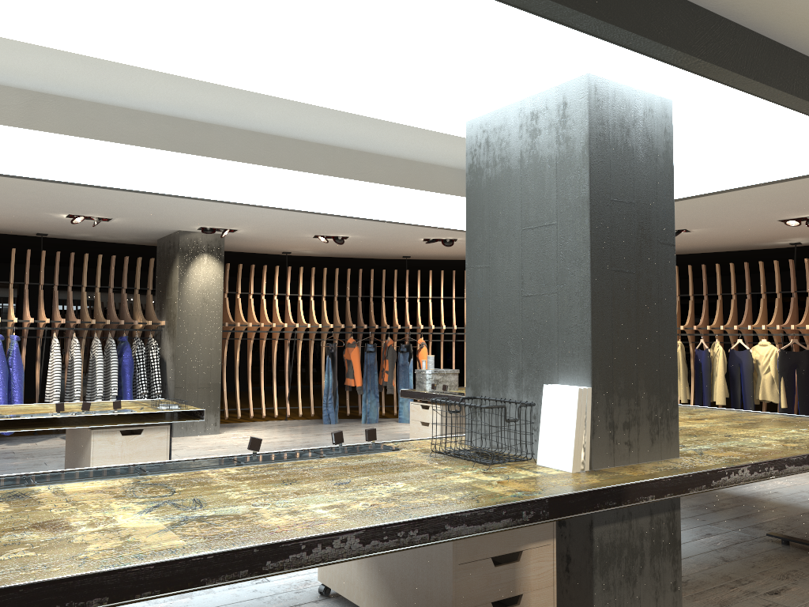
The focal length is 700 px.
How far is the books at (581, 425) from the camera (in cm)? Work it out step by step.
Edges: (590, 388), (574, 472)
Physical size ≈ 38.8 cm
Size in pixels = √((590 - 574)² + (472 - 388)²) = 86 px
Distance from the camera = focal length · physical size / size in pixels = 700 · 38.8 / 86 = 315.8 cm
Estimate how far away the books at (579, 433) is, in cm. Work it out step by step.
Edges: (587, 390), (571, 471)
Physical size ≈ 37.5 cm
Size in pixels = √((587 - 571)² + (471 - 390)²) = 83 px
Distance from the camera = focal length · physical size / size in pixels = 700 · 37.5 / 83 = 316.3 cm
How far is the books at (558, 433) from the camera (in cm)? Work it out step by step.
Edges: (567, 384), (559, 470)
Physical size ≈ 38.4 cm
Size in pixels = √((567 - 559)² + (470 - 384)²) = 86 px
Distance from the camera = focal length · physical size / size in pixels = 700 · 38.4 / 86 = 312.6 cm
